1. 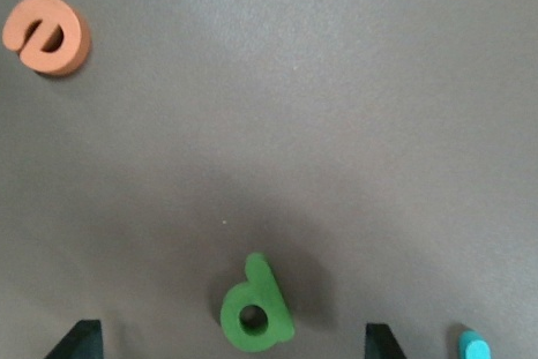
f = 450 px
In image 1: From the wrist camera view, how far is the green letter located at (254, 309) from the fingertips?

1.1 cm

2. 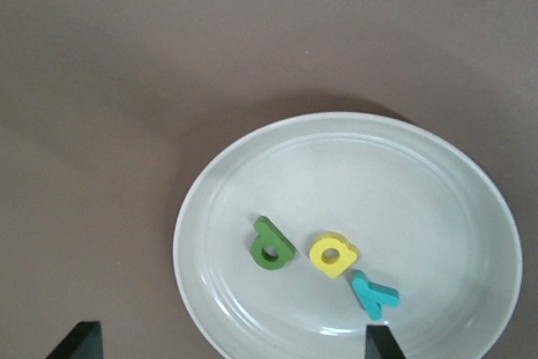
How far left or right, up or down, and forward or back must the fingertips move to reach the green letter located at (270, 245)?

1.4 cm right, 0.1 cm up and 11.2 cm forward

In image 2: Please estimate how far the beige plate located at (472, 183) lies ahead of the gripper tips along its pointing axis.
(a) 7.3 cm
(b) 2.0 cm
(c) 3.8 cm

a

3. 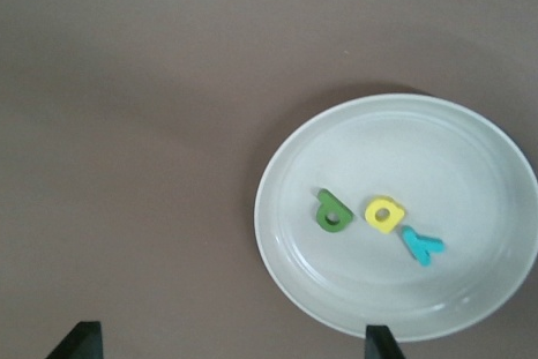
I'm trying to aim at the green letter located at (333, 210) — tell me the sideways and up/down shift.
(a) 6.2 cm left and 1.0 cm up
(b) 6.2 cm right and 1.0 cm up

b

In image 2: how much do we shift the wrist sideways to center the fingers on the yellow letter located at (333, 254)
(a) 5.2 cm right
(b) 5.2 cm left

a

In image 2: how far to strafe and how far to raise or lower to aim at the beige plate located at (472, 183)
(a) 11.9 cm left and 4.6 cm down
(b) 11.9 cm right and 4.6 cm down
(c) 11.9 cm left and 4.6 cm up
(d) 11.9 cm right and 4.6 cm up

d

